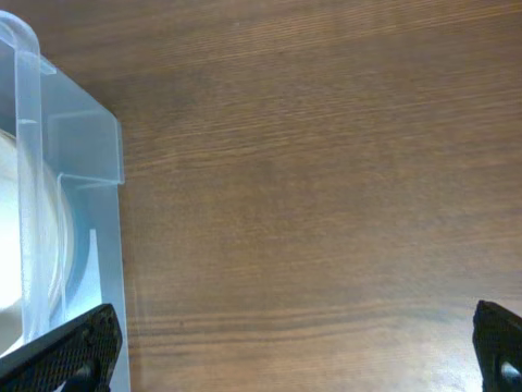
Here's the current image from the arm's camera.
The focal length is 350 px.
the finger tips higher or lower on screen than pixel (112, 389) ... higher
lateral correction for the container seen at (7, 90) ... left
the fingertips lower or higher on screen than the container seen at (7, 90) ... lower
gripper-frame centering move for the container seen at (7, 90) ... 23.2 centimeters to the left, 3.0 centimeters up
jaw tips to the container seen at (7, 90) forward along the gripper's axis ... 22.2 centimeters
